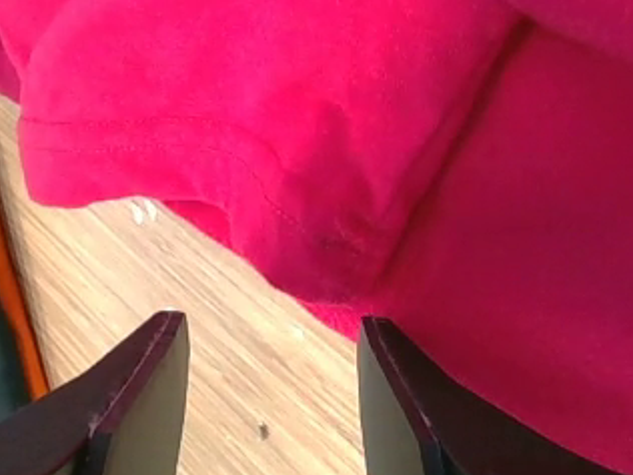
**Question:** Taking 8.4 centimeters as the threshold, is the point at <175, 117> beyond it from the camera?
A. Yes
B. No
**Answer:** A

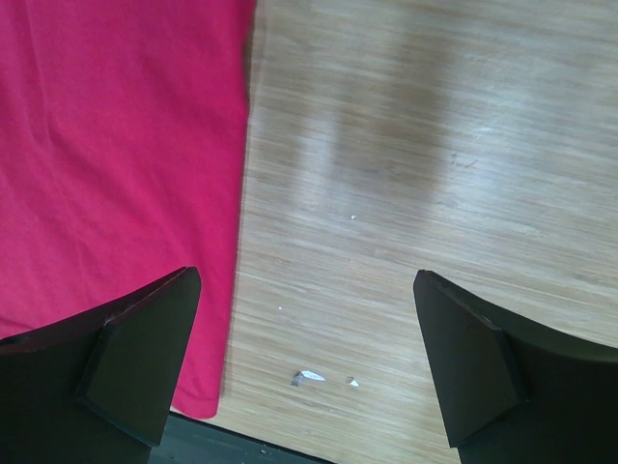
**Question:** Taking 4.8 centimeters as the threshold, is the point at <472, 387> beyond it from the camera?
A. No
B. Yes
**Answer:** B

